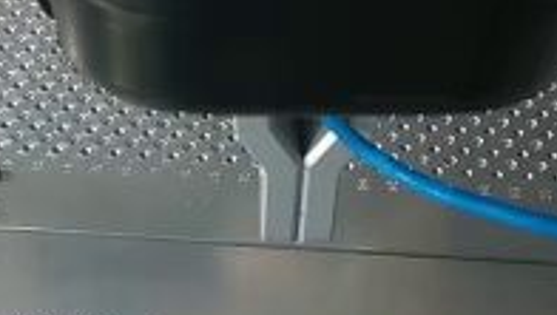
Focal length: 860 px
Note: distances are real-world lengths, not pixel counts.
Distance, the point at (129, 234) to the point at (376, 273)?
Answer: Best guess: 156 mm.
Distance, the point at (495, 265) to the point at (183, 151)?
Answer: Best guess: 217 mm.
Distance, the point at (152, 194) to the point at (359, 268)?
Answer: Best guess: 143 mm.
Camera distance of the point at (410, 234)?
Answer: 553 mm, roughly.
Estimate the distance between the camera and the point at (129, 234).
Answer: It's about 539 mm away.
